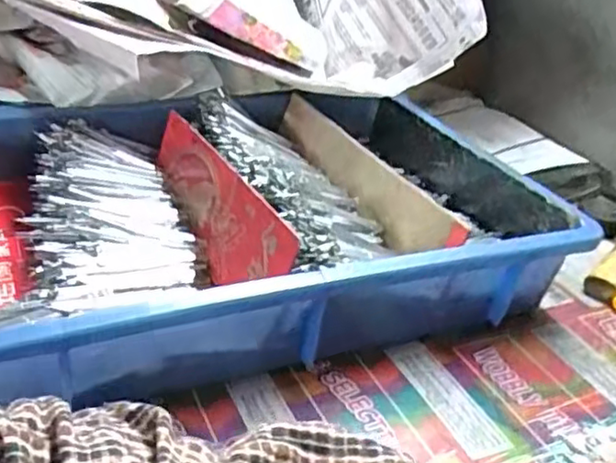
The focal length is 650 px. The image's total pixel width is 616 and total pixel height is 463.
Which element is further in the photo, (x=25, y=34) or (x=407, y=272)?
(x=25, y=34)

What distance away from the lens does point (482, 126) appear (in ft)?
2.370

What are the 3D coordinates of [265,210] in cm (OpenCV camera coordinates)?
(-2.9, -1.4, 43.5)

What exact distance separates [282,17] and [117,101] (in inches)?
16.41

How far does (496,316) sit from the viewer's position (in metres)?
0.486

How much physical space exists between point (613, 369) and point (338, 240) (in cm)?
21.0

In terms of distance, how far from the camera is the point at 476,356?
45.9 cm

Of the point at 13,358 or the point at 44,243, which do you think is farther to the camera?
the point at 44,243

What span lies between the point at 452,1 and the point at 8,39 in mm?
380

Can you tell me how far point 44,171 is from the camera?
501 millimetres

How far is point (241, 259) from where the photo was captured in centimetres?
44.6

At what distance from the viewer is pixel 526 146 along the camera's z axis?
69.3cm

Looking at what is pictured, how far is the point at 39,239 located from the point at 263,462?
0.946ft

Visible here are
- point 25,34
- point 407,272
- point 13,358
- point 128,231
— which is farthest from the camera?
point 25,34

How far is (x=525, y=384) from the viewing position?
44.5cm

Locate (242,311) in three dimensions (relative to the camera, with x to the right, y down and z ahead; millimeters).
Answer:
(-36, 44, 359)

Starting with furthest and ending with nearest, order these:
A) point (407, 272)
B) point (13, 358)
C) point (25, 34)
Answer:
point (25, 34) > point (407, 272) > point (13, 358)

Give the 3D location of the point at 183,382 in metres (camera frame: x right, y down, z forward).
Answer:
(-0.077, 0.093, 0.393)

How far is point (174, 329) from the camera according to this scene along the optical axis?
1.125 feet

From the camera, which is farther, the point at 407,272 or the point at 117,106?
the point at 117,106

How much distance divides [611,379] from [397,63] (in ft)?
0.973

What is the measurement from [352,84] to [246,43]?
10.2 centimetres

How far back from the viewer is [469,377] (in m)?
0.440
